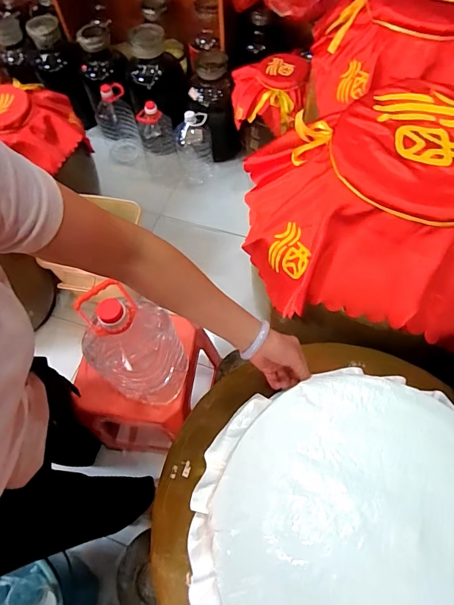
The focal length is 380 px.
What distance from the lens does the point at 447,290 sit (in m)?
0.633

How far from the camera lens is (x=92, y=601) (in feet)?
3.399

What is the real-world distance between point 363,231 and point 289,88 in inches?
36.82

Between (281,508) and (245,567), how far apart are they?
0.072m

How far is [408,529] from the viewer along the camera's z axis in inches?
17.12

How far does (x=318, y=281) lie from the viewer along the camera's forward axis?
0.691 meters

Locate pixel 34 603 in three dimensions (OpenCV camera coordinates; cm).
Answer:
(-41.7, 65.1, 82.4)

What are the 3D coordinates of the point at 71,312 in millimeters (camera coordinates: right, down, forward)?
(-589, 38, 1446)

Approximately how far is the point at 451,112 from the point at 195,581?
0.832 meters

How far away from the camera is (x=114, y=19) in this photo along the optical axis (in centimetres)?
166.6

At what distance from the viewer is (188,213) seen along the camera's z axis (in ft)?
5.388

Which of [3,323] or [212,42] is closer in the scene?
[3,323]

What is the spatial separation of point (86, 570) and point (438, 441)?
1062mm

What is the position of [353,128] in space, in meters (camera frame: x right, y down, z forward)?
(0.222, -0.307, 0.672)

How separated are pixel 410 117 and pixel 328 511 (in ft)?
2.165

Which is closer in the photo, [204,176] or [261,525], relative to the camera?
[261,525]

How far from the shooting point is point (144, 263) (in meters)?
0.445

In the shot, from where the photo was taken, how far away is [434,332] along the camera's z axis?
65.3cm

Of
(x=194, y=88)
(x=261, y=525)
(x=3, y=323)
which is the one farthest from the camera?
(x=194, y=88)

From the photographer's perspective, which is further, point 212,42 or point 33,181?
point 212,42

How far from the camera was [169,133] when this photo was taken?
155.1cm

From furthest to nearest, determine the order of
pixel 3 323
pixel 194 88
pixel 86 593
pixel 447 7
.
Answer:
pixel 194 88, pixel 86 593, pixel 447 7, pixel 3 323

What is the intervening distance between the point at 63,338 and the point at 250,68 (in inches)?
48.24
